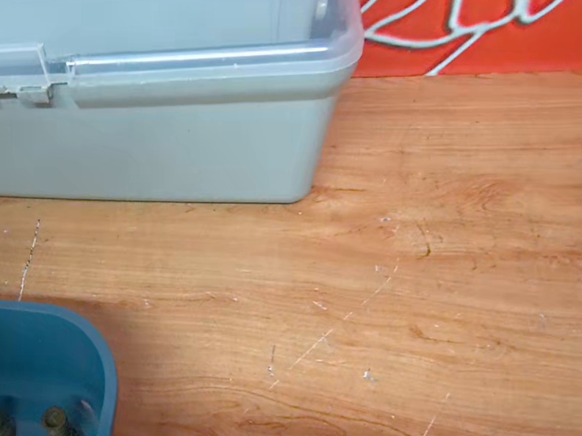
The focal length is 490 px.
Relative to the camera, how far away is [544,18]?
52.6 centimetres

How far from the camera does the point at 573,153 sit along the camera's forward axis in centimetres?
44.9

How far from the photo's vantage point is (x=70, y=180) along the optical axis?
1.176 feet

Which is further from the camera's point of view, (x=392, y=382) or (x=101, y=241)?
(x=101, y=241)

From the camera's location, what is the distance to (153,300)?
1.046ft

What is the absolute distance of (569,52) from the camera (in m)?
0.542

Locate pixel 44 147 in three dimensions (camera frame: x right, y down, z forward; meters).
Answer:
(-0.174, -0.051, 0.331)

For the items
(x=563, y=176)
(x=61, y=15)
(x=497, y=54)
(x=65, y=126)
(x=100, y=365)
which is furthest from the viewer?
(x=497, y=54)

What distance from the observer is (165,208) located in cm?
38.2

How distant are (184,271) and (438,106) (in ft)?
0.854

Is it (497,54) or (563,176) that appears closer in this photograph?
(563,176)

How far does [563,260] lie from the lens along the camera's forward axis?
373 millimetres

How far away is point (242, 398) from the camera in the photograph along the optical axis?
27.7cm

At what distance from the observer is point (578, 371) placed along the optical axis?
317 millimetres

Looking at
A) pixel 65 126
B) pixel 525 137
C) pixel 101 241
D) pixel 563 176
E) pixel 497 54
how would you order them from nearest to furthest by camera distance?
pixel 65 126
pixel 101 241
pixel 563 176
pixel 525 137
pixel 497 54

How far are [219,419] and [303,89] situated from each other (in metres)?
0.179

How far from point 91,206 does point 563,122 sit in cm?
36.2

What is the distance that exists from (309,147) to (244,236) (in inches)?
2.76

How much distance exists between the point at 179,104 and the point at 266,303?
12.9cm

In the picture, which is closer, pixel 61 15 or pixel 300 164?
pixel 61 15

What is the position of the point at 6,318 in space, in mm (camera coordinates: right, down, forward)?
(-145, 47, 227)

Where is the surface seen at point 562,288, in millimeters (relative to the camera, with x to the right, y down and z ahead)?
(147, 42, 357)

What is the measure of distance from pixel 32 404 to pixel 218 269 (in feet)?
0.491
